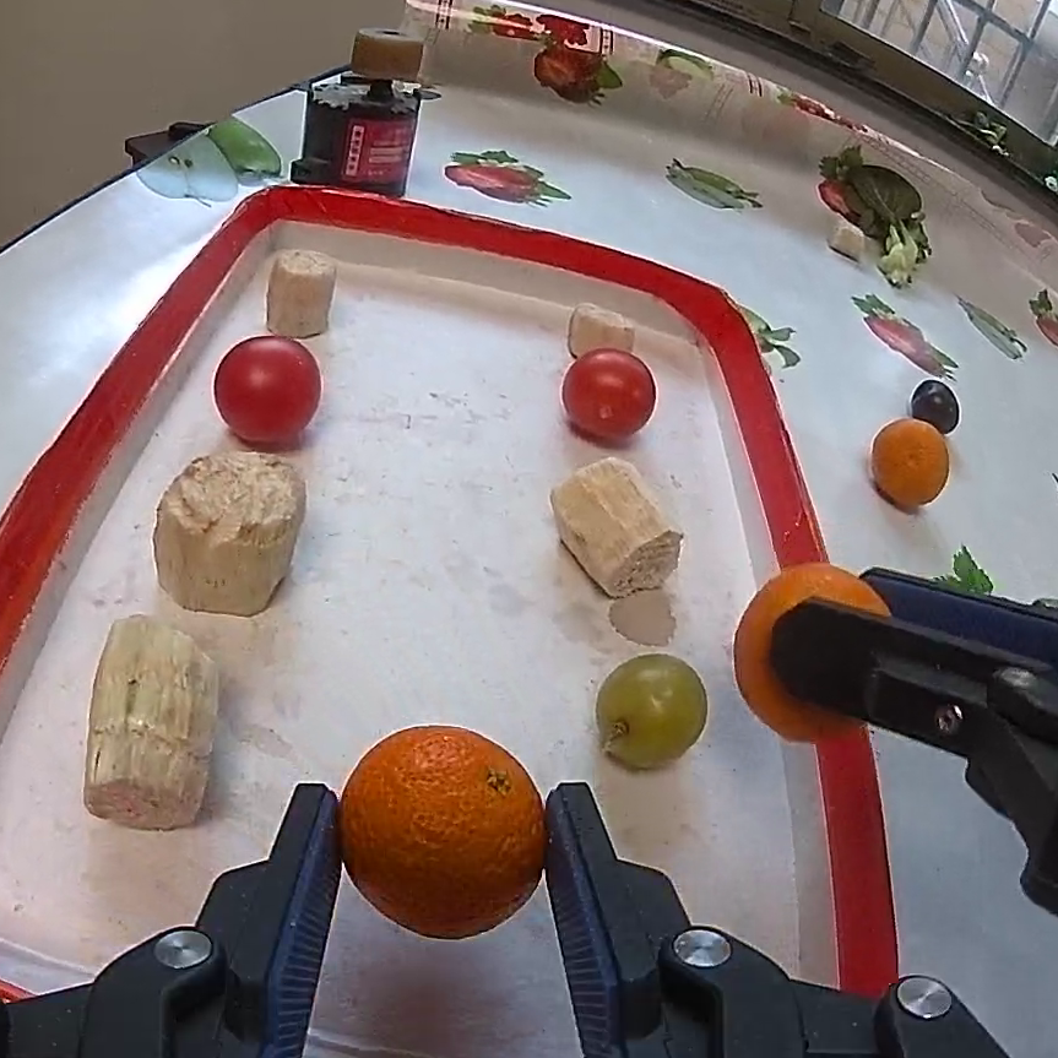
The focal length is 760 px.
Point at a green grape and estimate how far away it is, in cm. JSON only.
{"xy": [650, 711], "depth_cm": 16.2}
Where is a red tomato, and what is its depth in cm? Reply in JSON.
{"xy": [269, 379], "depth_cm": 20.3}
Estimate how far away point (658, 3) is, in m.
0.932
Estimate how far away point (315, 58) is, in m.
1.141
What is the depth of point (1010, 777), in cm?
7.8
